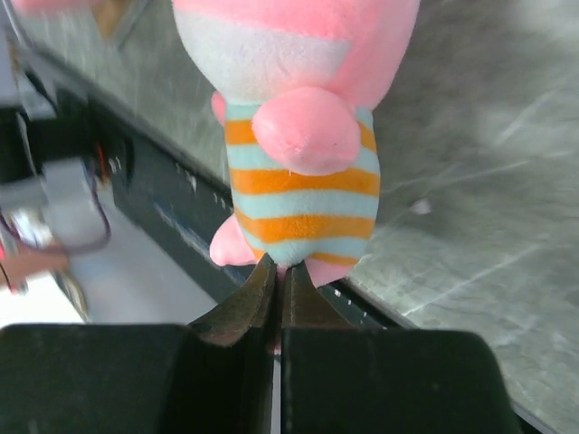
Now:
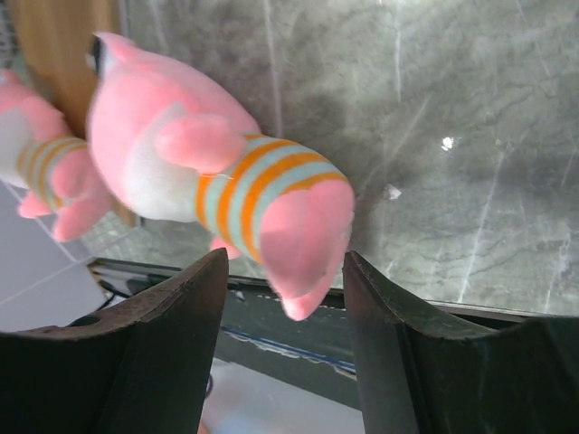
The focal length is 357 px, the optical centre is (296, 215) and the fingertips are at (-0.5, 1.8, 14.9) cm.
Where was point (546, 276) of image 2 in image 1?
[486, 340]
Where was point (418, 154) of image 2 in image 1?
[471, 196]
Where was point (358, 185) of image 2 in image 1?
[395, 180]
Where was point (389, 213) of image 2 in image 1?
[403, 220]
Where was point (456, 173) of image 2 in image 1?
[489, 232]
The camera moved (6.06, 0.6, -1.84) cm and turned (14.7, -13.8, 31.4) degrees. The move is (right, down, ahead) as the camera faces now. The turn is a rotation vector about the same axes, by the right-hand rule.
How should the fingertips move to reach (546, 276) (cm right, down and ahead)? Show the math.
Match in image 1: (486, 340)
Lens distortion: small
Corrected for the turn = (486, 340) rotated by (-14.7, 13.8, -31.4) degrees = (724, 299)
Disparity in x = 724 - 546 = 178 px
Pixels from centre = 724 - 296 = 428 px
Depth = (focal length * move right - pixels from centre * move ahead) / disparity = (357 * 6.06 - 428 * (-1.84)) / 178 = (2163.42 - (-787.52)) / 178 = 2950.94 / 178 = 16.6 cm
Right of the camera ≈ 11.8 cm
Down from the camera ≈ 2.9 cm
Offset = (right, down, depth) - fingertips = (11.8, 2.9, 16.6) - (-0.5, 1.8, 14.9) = (12.3, 1.1, 1.7) cm
Is that point where the fingertips would close? no
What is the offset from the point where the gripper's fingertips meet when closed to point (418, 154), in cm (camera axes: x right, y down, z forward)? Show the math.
Match in image 1: (471, 196)
Lens distortion: small
Corrected for the turn = (471, 196) rotated by (-14.7, 13.8, -31.4) degrees = (569, 161)
Disparity in x = 569 - 418 = 151 px
Pixels from centre = 569 - 296 = 273 px
Depth = (focal length * move right - pixels from centre * move ahead) / disparity = (357 * 6.06 - 273 * (-1.84)) / 151 = (2163.42 - (-502.32)) / 151 = 2665.74 / 151 = 17.7 cm
Right of the camera = (x - centre x) * depth / focal length = (418 - 296) * 17.7 / 357 = 6.0 cm
Down from the camera = (y - centre y) * depth / focal length = (154 - 215) * 17.7 / 357 = -3.0 cm
Offset = (right, down, depth) - fingertips = (6.0, -3.0, 17.7) - (-0.5, 1.8, 14.9) = (6.5, -4.8, 2.8) cm
Is that point where the fingertips would close? no
